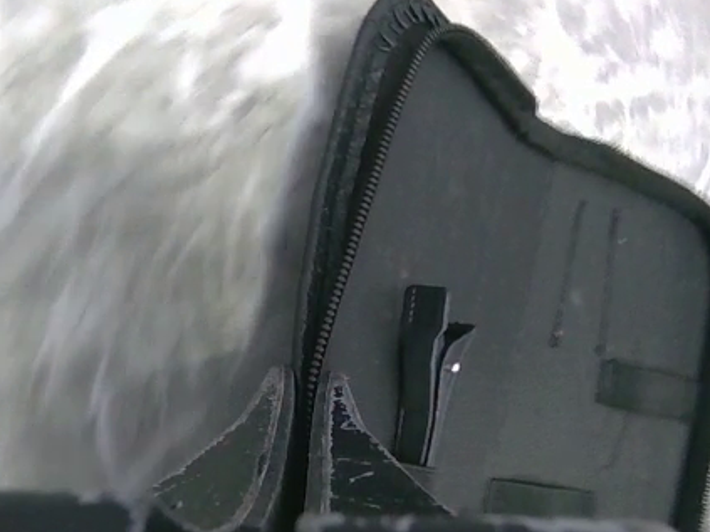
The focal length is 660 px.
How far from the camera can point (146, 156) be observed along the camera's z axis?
0.156 meters

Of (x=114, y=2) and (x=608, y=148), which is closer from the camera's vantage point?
(x=114, y=2)

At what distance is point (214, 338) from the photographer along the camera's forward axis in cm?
16.7

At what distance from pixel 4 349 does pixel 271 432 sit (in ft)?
0.236

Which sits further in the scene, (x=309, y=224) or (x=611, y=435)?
(x=611, y=435)

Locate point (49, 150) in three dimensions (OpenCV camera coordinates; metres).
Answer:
(-0.067, -0.025, 0.143)

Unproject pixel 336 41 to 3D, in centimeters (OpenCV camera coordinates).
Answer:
(-0.5, -6.3, 18.8)

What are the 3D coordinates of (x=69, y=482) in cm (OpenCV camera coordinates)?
(-6.5, 5.0, 14.5)

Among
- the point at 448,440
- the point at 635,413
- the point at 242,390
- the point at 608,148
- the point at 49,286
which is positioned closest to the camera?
the point at 49,286

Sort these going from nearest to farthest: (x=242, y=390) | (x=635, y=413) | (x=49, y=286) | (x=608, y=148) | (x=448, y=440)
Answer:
(x=49, y=286) → (x=242, y=390) → (x=448, y=440) → (x=608, y=148) → (x=635, y=413)

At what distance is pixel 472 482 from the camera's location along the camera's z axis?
225mm

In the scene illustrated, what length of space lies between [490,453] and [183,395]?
0.393 ft

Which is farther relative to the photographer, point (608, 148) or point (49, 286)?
point (608, 148)

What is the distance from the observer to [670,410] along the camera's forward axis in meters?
0.303

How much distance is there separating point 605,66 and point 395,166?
119 millimetres

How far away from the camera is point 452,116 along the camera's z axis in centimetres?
21.4

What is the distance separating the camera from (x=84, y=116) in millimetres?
148

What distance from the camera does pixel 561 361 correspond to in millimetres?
255

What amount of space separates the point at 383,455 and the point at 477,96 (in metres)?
0.156

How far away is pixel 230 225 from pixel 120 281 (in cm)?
3.2

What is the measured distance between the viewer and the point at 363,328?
192 millimetres

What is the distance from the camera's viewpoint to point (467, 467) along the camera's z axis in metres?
0.224

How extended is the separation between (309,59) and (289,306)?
0.068m
